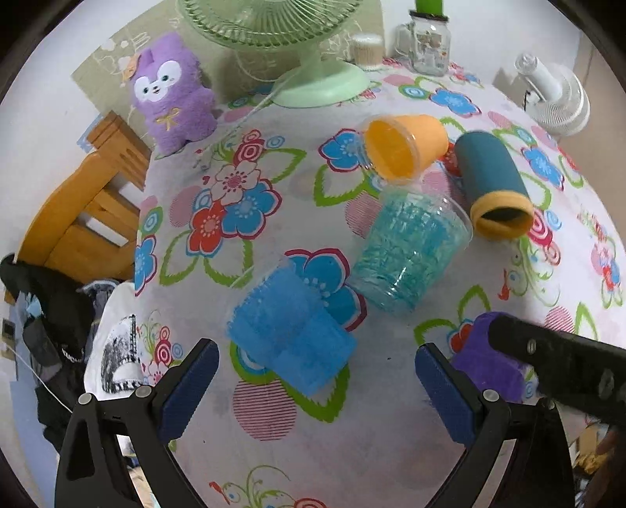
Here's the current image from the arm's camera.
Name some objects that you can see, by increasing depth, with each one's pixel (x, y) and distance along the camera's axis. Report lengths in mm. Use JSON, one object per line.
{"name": "clear plastic cup", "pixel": [416, 232], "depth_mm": 136}
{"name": "blue cloth", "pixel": [283, 324], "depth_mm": 137}
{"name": "teal and orange cup", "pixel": [501, 208], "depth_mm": 177}
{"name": "orange cup", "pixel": [399, 148], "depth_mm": 206}

